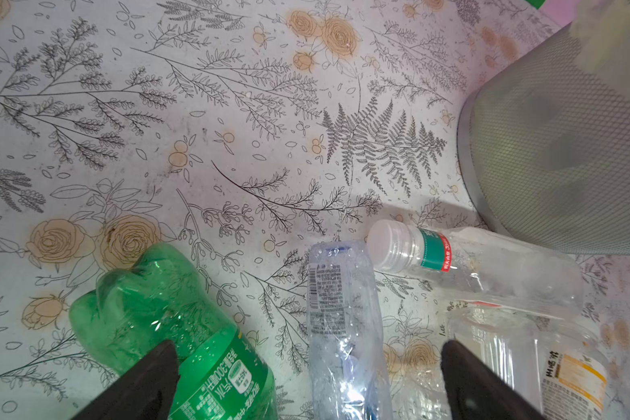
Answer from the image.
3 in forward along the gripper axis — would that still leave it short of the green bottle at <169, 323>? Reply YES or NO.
NO
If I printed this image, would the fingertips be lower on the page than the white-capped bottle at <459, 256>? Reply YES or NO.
YES
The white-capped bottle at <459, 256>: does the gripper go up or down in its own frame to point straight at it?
down
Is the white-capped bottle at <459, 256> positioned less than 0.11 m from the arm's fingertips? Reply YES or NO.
NO
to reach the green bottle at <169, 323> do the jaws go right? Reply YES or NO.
NO
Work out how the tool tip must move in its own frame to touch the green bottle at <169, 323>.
left: 3.0 in, then down: 1.2 in, then forward: 1.5 in
